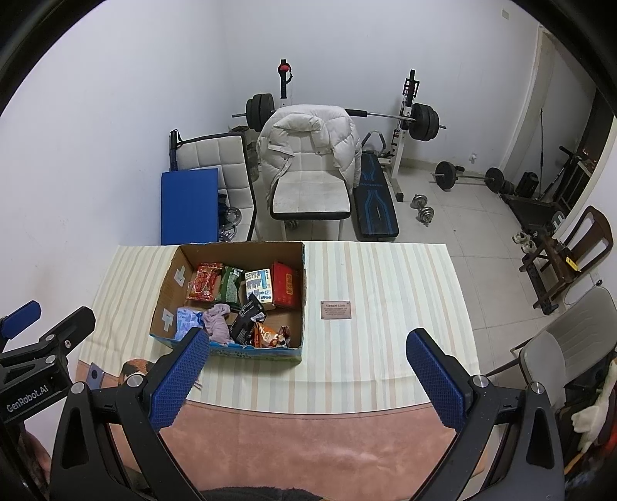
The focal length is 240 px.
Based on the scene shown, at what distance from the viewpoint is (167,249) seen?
25.75 inches

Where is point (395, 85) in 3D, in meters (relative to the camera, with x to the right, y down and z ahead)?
(0.668, -1.371, 1.419)

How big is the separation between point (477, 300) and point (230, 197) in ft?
5.194

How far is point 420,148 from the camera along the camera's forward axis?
1.875 meters

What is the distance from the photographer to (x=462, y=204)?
177.3 cm

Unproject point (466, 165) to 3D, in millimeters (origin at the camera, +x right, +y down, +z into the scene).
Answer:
(1607, -964, 1938)

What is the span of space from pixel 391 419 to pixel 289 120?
130.7 centimetres

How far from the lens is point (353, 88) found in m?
1.486

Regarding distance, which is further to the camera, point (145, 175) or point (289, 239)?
point (289, 239)

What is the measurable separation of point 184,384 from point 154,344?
0.549 metres

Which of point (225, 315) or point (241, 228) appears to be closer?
point (225, 315)

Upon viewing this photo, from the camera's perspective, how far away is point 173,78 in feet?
2.456

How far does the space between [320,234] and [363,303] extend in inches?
41.40

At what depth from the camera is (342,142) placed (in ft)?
3.841

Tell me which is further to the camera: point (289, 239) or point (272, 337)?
point (289, 239)

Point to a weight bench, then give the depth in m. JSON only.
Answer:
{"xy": [376, 204], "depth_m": 1.559}

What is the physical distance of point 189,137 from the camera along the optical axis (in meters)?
1.061

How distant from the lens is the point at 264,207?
1.601m
